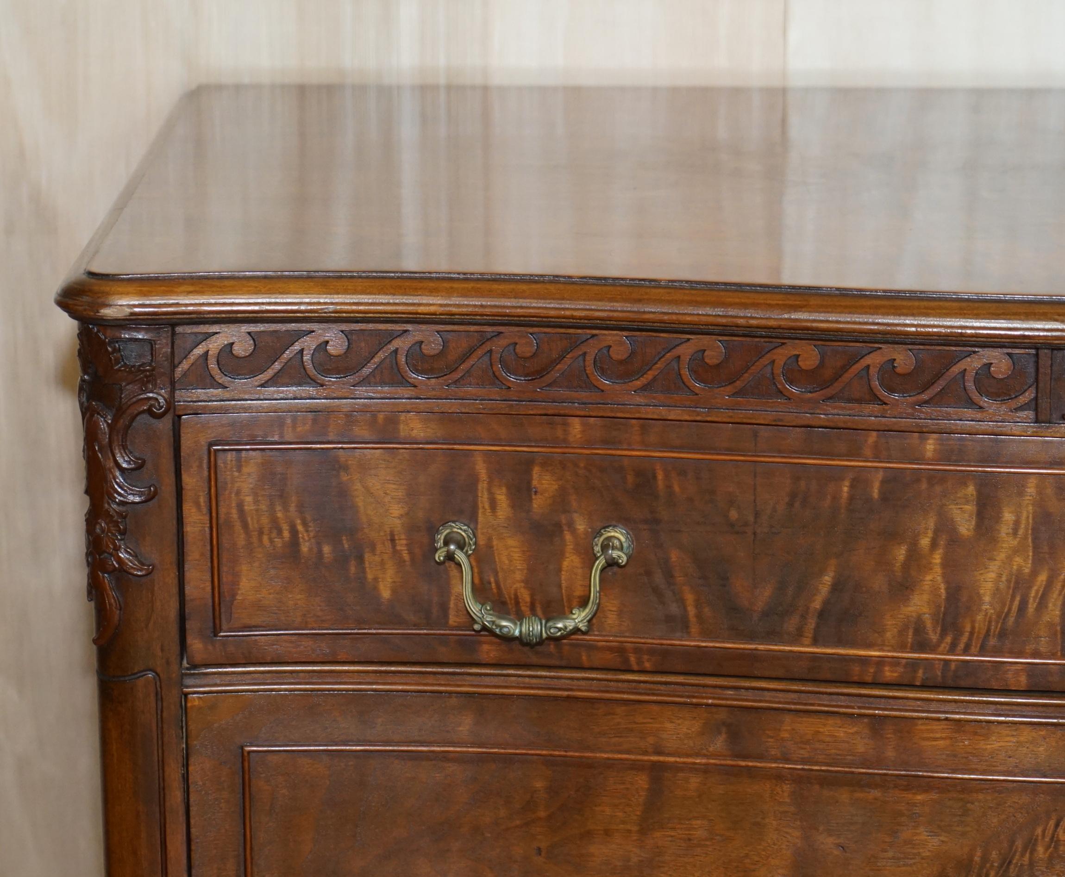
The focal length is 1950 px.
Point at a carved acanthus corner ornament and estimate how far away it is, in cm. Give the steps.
Pixel: (113, 458)
Edge pixels: (103, 643), (119, 330)
Size in pixels = sqrt((119 - 103)^2 + (643 - 330)^2) = 313 px
Real size: about 16.3 cm
Depth = focal length * real size / size in pixels = 1950 * 16.3 / 313 = 101.5 cm
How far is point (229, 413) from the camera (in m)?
1.02
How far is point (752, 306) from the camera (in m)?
0.98
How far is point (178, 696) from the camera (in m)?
1.06
